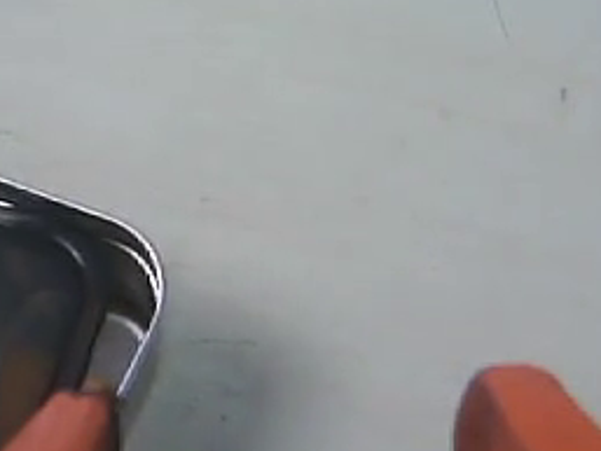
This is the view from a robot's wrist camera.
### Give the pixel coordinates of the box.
[136, 288]

